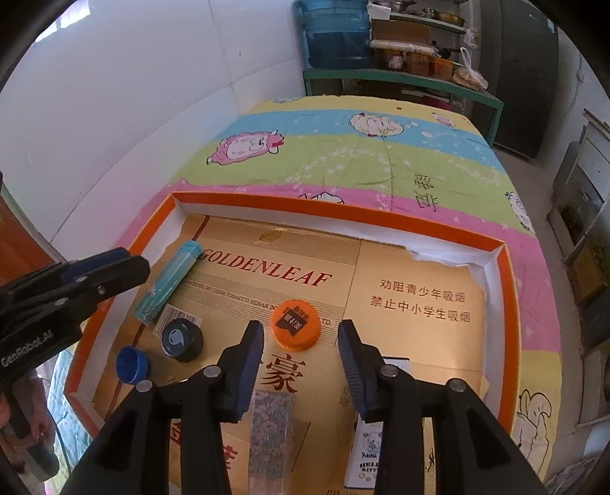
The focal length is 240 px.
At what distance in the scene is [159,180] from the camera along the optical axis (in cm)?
29.2

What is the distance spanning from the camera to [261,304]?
0.518 feet

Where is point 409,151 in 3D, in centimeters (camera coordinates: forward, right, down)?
(25.6, 13.9, -14.9)

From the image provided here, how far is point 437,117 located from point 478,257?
1.196 ft

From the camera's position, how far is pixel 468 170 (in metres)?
0.23

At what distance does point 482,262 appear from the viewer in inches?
5.56

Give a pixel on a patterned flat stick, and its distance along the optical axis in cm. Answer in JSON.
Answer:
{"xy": [272, 438], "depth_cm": 9.2}

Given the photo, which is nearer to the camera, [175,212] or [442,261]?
[442,261]

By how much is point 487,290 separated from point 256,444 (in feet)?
0.59

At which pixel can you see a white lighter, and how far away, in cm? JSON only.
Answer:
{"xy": [366, 457], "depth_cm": 8.6}

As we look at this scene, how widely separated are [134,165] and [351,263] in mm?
311

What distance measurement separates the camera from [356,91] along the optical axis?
49.68 inches

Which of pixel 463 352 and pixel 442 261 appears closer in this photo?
pixel 463 352

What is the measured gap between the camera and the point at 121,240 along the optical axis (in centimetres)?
23.9

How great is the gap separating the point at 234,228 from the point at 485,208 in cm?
25.8

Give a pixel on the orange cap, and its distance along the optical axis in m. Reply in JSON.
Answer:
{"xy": [296, 329], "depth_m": 0.130}

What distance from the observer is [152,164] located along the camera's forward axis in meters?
0.27

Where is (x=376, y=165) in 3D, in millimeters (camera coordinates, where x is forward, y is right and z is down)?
(239, 84, -114)

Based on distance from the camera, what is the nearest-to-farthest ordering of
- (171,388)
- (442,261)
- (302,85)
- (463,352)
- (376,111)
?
(171,388), (463,352), (442,261), (376,111), (302,85)

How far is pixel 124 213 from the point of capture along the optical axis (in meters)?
0.25
